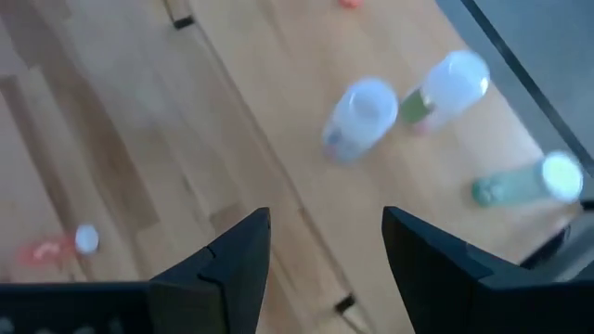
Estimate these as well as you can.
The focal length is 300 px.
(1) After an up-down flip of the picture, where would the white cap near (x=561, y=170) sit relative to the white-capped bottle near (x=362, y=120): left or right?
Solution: right
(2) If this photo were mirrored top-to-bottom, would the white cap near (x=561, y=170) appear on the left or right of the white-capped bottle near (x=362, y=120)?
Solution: right
